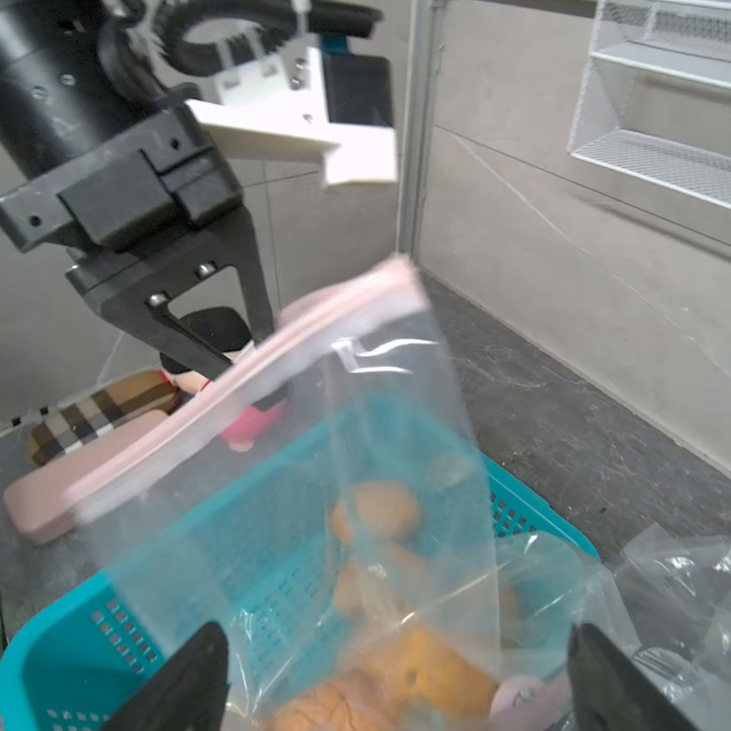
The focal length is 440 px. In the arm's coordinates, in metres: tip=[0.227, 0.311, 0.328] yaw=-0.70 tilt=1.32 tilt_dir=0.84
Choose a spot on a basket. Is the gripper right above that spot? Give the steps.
Basket: at (77, 661)
Where the gripper would land: below the picture
Gap right in the picture ≈ -0.205 m
Gap up in the picture ≈ 0.074 m
Picture right, in the arm's axes = (cos(yaw), sin(yaw)) = (cos(-0.70), sin(-0.70)) = (0.765, -0.644)
Picture up, in the arm's axes = (-sin(yaw), cos(yaw)) = (0.644, 0.765)
Move = gap right × picture right + gap up × picture up = -0.205 × (0.765, -0.644) + 0.074 × (0.644, 0.765) = (-0.109, 0.189) m
Goal = tip + move = (0.227, 0.311) + (-0.109, 0.189) = (0.118, 0.500) m
Distance to move = √((-0.109)² + 0.189²) = 0.218 m
Lined up (within 0.02 m)? 0.218 ≥ 0.02, so no
